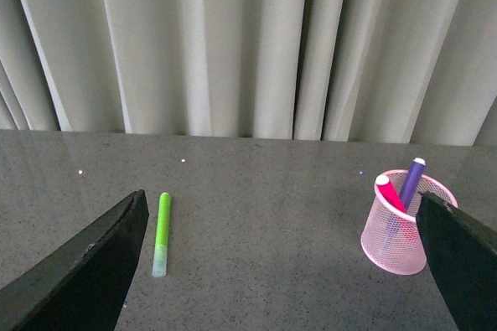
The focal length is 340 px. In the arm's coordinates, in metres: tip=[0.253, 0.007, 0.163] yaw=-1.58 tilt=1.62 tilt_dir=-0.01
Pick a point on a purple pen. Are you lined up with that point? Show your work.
Purple pen: pixel (417, 167)
Spot straight below the gripper: below the picture
Gap right in the picture ≈ 0.186 m
Gap up in the picture ≈ 0.236 m
Picture right, in the arm's axes = (cos(yaw), sin(yaw)) = (cos(-1.58), sin(-1.58)) = (-0.009, -1.000)
Picture up, in the arm's axes = (-sin(yaw), cos(yaw)) = (1.000, -0.009)
Move = gap right × picture right + gap up × picture up = 0.186 × (-0.009, -1.000) + 0.236 × (1.000, -0.009) = (0.234, -0.188) m
New position = tip + move = (0.253, 0.007) + (0.234, -0.188) = (0.487, -0.181) m
Length of the move = √(0.234² + (-0.188)²) = 0.300 m
Lined up (within 0.02 m)? 0.300 ≥ 0.02, so no
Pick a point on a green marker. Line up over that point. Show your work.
Green marker: pixel (163, 209)
Spot straight below the gripper: below the picture
Gap right in the picture ≈ -0.120 m
Gap up in the picture ≈ 0.286 m
Picture right, in the arm's axes = (cos(yaw), sin(yaw)) = (cos(-1.58), sin(-1.58)) = (-0.009, -1.000)
Picture up, in the arm's axes = (-sin(yaw), cos(yaw)) = (1.000, -0.009)
Move = gap right × picture right + gap up × picture up = -0.120 × (-0.009, -1.000) + 0.286 × (1.000, -0.009) = (0.287, 0.117) m
New position = tip + move = (0.253, 0.007) + (0.287, 0.117) = (0.540, 0.124) m
Length of the move = √(0.287² + 0.117²) = 0.310 m
Already lined up (within 0.02 m)? 0.310 ≥ 0.02, so no
